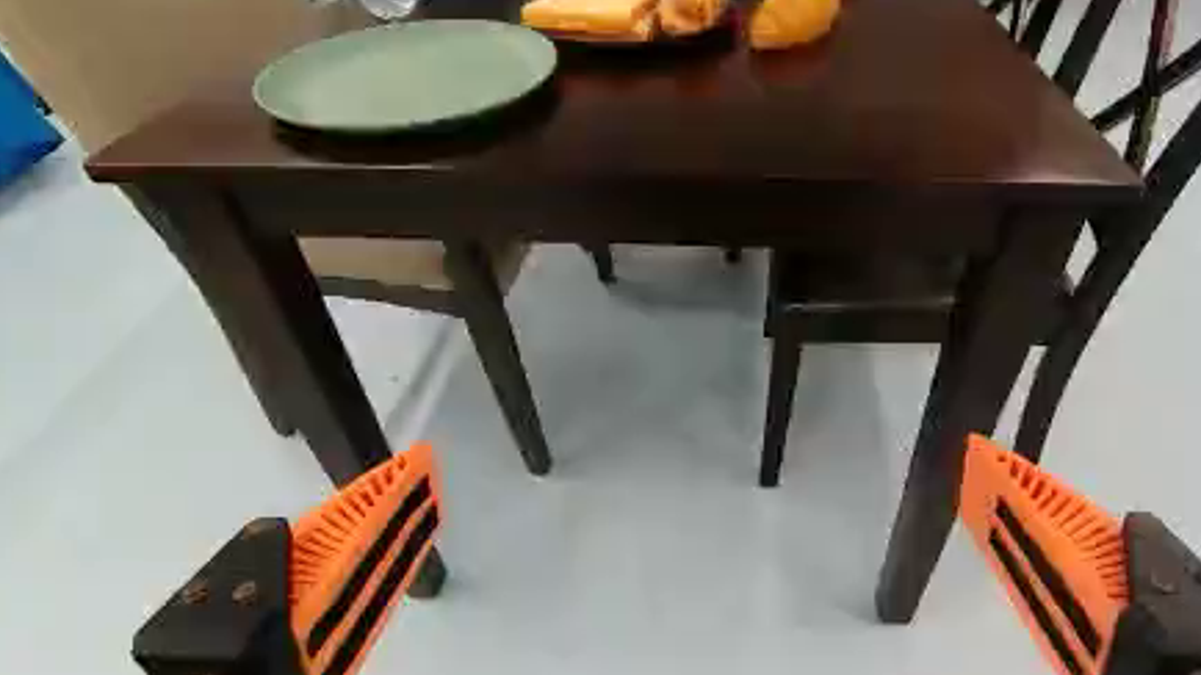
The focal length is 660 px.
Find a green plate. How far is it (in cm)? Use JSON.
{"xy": [427, 73], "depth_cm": 59.0}
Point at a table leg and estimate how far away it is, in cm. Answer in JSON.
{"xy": [1003, 300], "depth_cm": 54.4}
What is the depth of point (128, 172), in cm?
46.7
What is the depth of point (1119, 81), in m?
2.312
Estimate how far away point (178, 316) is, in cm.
140.2
